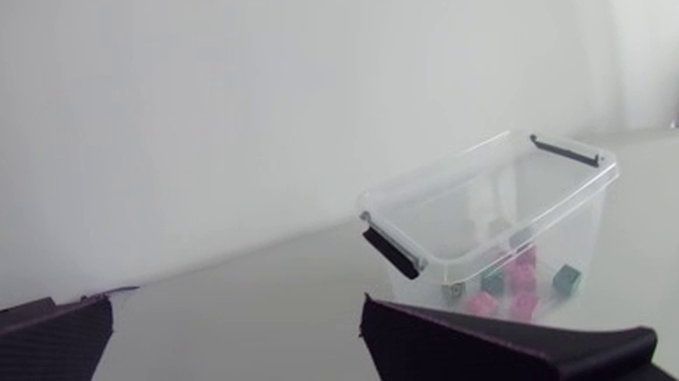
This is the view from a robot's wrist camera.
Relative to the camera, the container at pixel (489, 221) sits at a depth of 519 millimeters.
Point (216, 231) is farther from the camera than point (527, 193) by 221 millimeters.
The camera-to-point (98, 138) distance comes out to 626 millimeters.
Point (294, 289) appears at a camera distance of 623 millimeters.
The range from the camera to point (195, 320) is 593 millimeters.
